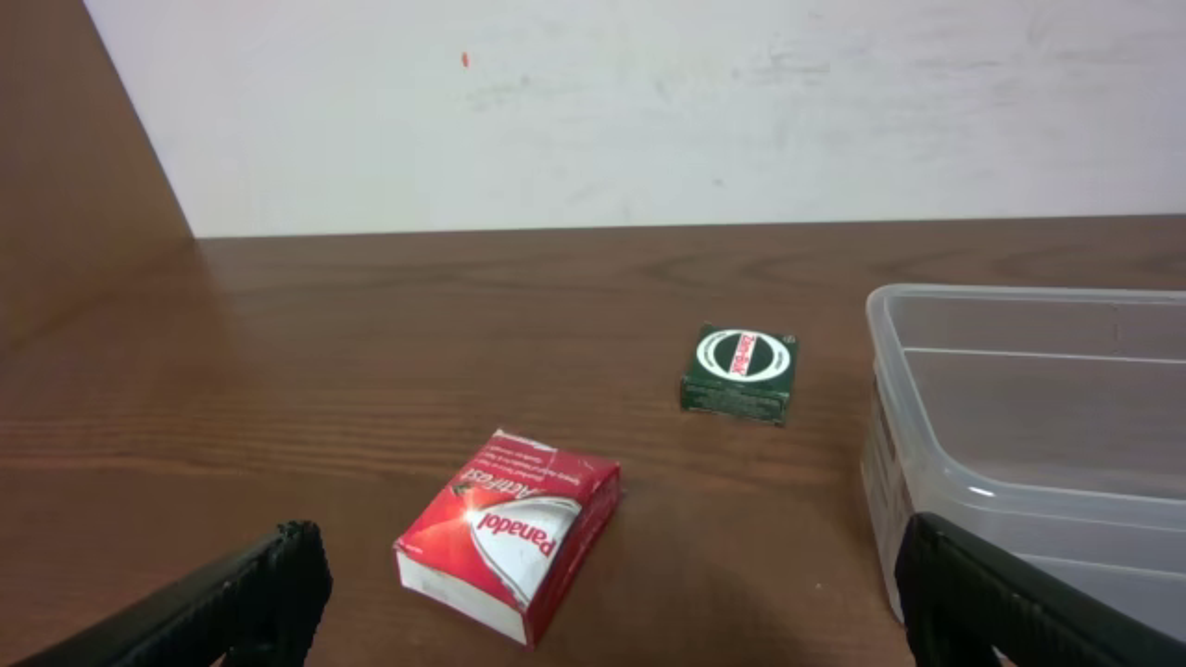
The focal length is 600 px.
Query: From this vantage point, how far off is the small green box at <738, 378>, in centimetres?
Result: 35.1 centimetres
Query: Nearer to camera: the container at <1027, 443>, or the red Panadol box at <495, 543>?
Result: the red Panadol box
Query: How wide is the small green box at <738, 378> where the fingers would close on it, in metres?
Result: 0.060 metres
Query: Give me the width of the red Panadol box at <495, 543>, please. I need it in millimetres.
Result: 72 millimetres
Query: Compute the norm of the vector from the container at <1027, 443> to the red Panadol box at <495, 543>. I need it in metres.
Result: 0.284 metres
